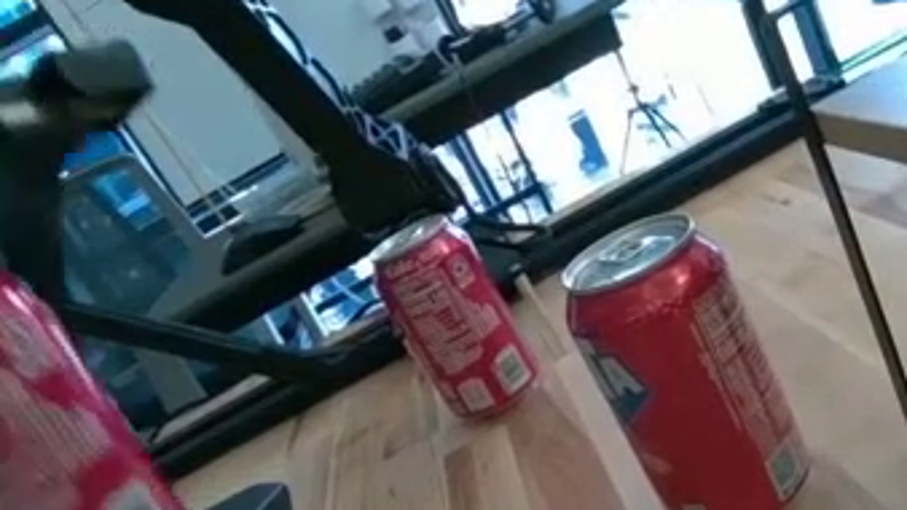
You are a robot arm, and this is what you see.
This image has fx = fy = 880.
Measure the width of the red cola can at 438,288 from the image. I need it in millimetres. Number only. Answer: 65
What's the real length of the red cola can at 438,288, longest dimension, in millimetres? Number only. Answer: 126
What's farther from the viewpoint: the red cola can at 438,288 or the red Coca-Cola can at 658,326? Answer: red cola can
how far is it the red Coca-Cola can at 658,326 to the red cola can at 438,288
I need it in millimetres. Number only. Answer: 238
